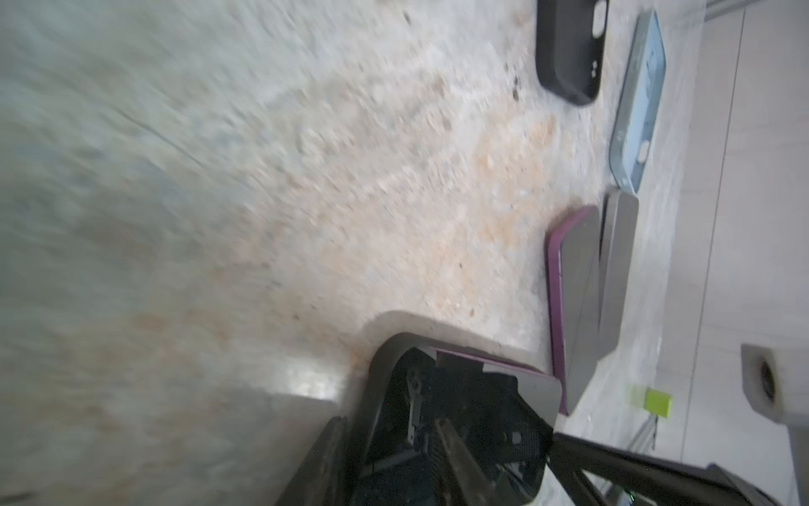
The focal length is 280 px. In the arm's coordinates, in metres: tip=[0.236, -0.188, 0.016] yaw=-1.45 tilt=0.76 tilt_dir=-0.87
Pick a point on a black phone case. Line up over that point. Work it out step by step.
Black phone case: at (380, 372)
Going straight down, the gripper lands at: (383, 430)
Error right in the picture ~ 0.001 m
Error up in the picture ~ 0.018 m
Picture right, in the arm's axes = (cos(yaw), sin(yaw)) = (cos(-1.45), sin(-1.45)) = (0.121, -0.993)
Picture up, in the arm's axes = (-sin(yaw), cos(yaw)) = (0.993, 0.121)
Move = error right * picture right + error up * picture up = 0.001 * (0.121, -0.993) + 0.018 * (0.993, 0.121) = (0.018, 0.001) m
Goal = tip + move = (0.236, -0.188) + (0.018, 0.001) = (0.254, -0.187) m
Distance to move = sqrt(0.018**2 + 0.001**2) = 0.018 m
Lined up before moving (within 0.02 m)? 0.018 < 0.02, so yes
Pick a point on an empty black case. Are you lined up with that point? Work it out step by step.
Empty black case: at (569, 47)
Going straight down, the gripper lands at: (383, 430)
Error right in the picture ~ 0.143 m
Error up in the picture ~ 0.170 m
Picture right, in the arm's axes = (cos(yaw), sin(yaw)) = (cos(-1.45), sin(-1.45)) = (0.121, -0.993)
Picture up, in the arm's axes = (-sin(yaw), cos(yaw)) = (0.993, 0.121)
Move = error right * picture right + error up * picture up = 0.143 * (0.121, -0.993) + 0.170 * (0.993, 0.121) = (0.186, -0.121) m
Goal = tip + move = (0.236, -0.188) + (0.186, -0.121) = (0.422, -0.309) m
Distance to move = sqrt(0.186**2 + (-0.121)**2) = 0.222 m
Lined up (within 0.02 m)? 0.222 >= 0.02, so no
